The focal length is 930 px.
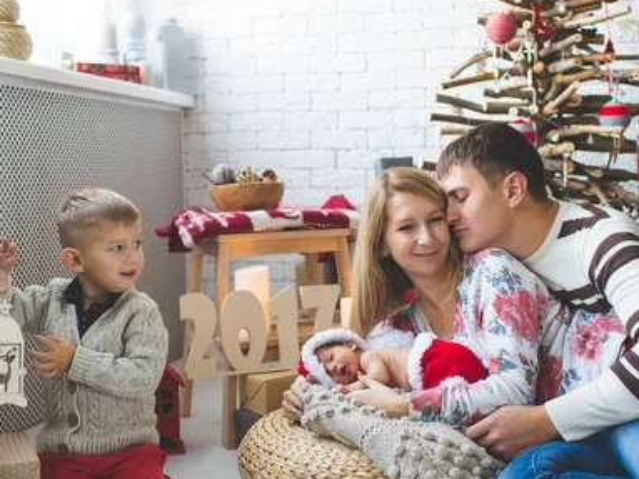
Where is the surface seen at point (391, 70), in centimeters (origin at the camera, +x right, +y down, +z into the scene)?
(30, -70, 386)

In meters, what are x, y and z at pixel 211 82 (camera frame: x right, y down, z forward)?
(-0.47, -0.68, 4.09)

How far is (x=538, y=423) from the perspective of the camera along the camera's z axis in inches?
70.5

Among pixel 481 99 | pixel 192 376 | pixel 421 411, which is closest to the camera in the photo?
pixel 421 411

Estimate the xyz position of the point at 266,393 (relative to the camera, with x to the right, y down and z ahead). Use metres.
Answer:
(-0.14, 0.42, 2.55)

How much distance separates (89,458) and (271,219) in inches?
42.7

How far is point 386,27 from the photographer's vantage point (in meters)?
3.85

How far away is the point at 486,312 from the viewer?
188cm

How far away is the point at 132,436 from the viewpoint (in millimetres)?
2159

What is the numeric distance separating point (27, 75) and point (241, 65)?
142cm

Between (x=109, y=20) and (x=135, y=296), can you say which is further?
(x=109, y=20)

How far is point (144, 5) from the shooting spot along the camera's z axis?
416 centimetres

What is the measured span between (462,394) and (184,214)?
4.60 feet

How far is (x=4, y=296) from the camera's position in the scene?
80.5 inches

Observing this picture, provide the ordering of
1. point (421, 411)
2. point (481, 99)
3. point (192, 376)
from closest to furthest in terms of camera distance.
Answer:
point (421, 411)
point (192, 376)
point (481, 99)

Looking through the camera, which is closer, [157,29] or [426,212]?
[426,212]

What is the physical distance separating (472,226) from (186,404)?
4.49 ft

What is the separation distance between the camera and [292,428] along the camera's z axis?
2.17 meters

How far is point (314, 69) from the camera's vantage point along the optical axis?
13.0 feet

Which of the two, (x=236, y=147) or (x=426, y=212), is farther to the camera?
(x=236, y=147)

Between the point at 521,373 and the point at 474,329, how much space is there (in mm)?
192

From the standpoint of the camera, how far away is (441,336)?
2.20m

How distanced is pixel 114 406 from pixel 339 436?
0.52 m
